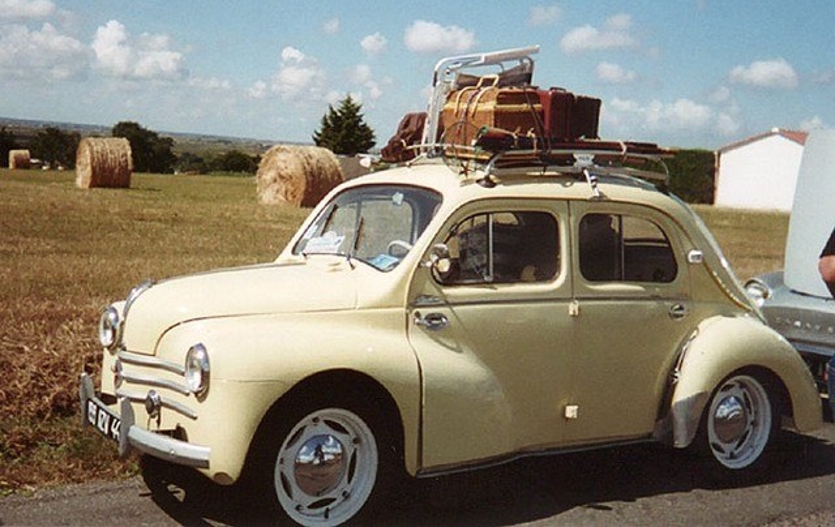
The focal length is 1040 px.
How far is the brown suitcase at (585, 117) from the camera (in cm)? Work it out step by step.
Endpoints: (588, 96), (584, 138)
True span: about 24.7 cm
Span in pixels = sqrt((588 - 584)^2 + (138 - 96)^2) = 42 px
Distance from the camera = focal length * true span / span in pixels = 1040 * 24.7 / 42 = 611.6 cm
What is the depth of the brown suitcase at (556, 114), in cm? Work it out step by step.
Endpoints: (555, 88), (562, 141)
True span: about 30.0 cm
Span in pixels = sqrt((562 - 555)^2 + (141 - 88)^2) = 53 px
Distance from the camera = focal length * true span / span in pixels = 1040 * 30.0 / 53 = 588.7 cm
